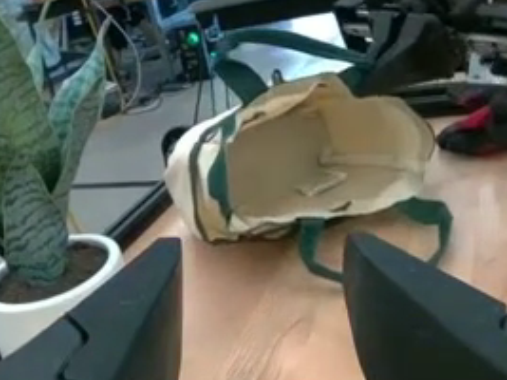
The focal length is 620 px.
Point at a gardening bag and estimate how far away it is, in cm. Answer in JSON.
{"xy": [306, 158], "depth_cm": 54.7}
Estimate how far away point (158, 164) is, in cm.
340.4
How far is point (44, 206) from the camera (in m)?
0.359
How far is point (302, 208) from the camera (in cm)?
52.4
